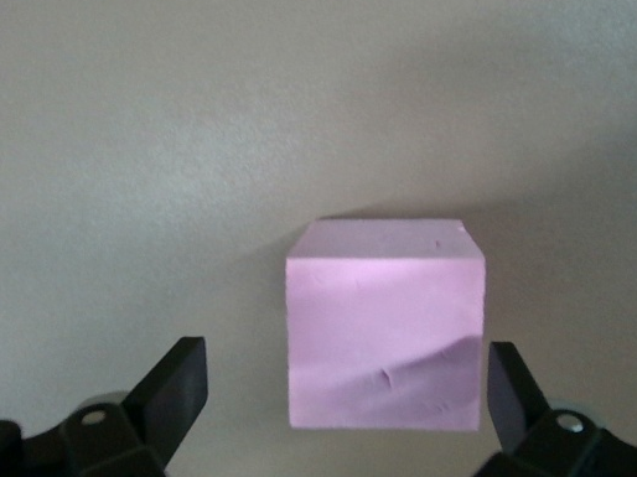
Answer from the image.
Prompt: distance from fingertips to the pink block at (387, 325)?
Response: 2.4 centimeters

